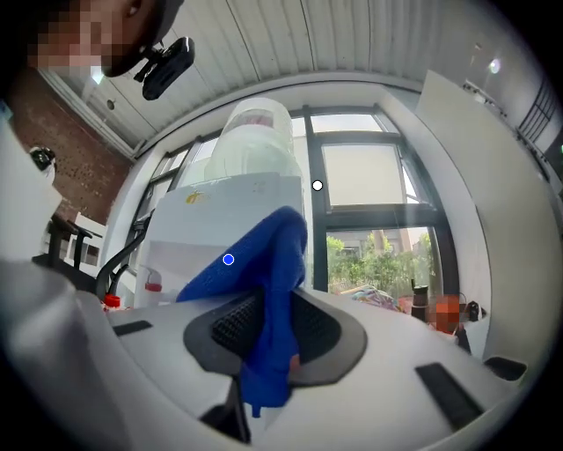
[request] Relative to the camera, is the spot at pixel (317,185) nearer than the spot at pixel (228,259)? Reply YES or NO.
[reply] NO
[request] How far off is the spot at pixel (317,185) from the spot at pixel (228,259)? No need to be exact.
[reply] My estimate is 895 millimetres.
